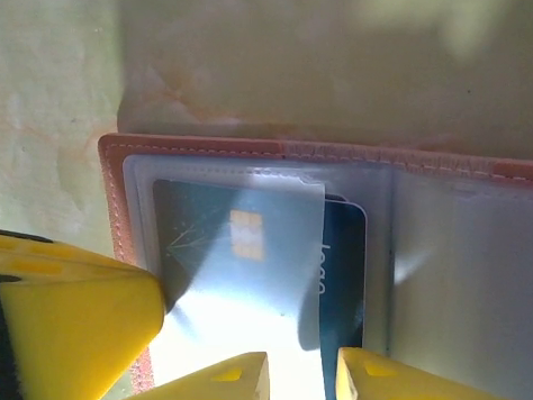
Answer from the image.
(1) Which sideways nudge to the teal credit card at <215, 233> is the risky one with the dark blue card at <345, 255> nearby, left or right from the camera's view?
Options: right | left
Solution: right
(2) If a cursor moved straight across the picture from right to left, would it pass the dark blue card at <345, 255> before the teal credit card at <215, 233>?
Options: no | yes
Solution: yes
